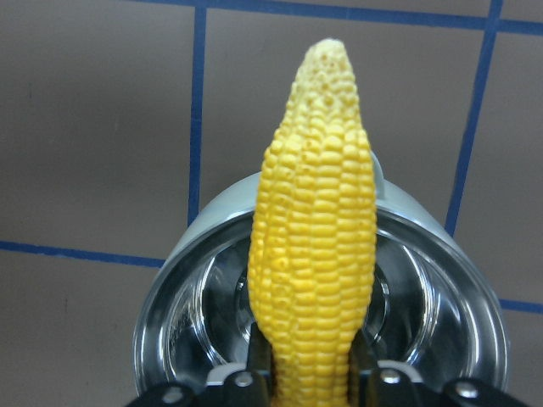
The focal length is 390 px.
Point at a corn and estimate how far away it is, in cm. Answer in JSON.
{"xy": [311, 252], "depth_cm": 13.5}
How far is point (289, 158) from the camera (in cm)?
13.4
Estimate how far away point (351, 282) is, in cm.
13.8
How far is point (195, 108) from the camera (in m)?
0.346
